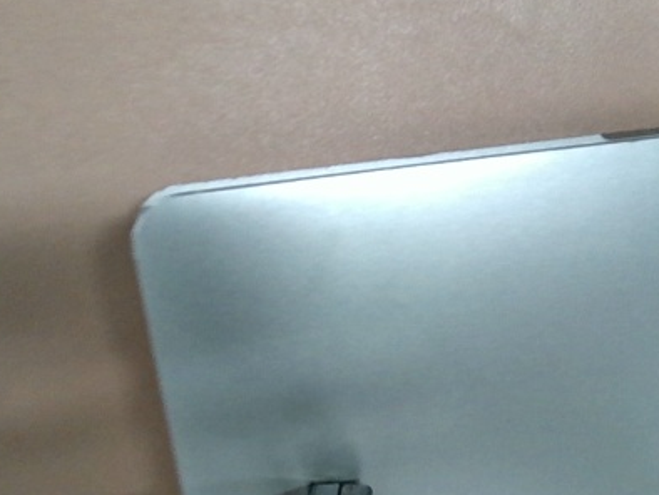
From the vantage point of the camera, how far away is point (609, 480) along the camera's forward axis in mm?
190

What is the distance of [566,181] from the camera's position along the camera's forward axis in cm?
17.4

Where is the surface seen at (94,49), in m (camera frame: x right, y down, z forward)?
(-0.052, -0.044, 0.150)

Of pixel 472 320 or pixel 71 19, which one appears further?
pixel 472 320

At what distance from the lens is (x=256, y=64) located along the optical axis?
0.158m

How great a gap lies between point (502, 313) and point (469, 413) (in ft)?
0.097

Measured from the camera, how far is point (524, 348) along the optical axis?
0.177 meters

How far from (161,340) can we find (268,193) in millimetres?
43

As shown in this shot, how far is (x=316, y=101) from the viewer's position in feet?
0.531

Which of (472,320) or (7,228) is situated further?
(472,320)

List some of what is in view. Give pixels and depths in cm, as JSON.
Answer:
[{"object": "lid", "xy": [512, 338], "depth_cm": 17.6}]

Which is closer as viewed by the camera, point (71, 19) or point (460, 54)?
point (71, 19)

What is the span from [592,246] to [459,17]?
0.072 meters

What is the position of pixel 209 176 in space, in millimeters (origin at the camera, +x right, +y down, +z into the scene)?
(-28, -17, 159)

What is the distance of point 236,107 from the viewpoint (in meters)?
0.158

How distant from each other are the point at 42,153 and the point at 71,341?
44 mm

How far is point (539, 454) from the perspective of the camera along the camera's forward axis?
0.602ft

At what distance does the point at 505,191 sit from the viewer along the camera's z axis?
170mm
